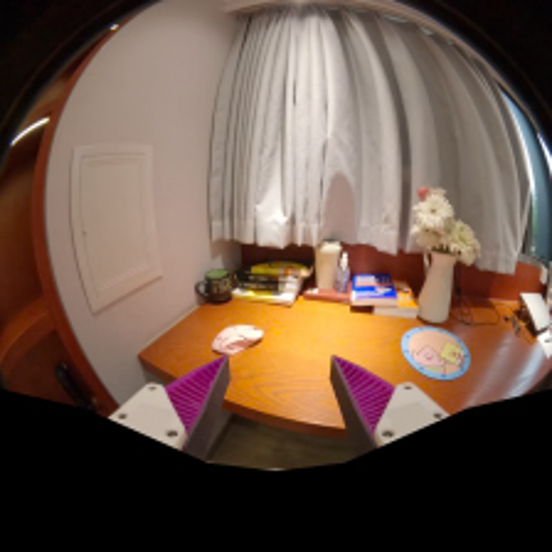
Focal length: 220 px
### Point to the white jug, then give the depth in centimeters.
(328, 267), 69.3 cm

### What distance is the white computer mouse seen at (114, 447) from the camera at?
There isn't a white computer mouse in this view.

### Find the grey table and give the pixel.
There isn't a grey table in this view.

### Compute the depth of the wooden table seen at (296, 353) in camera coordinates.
Roughly 47.2 cm.

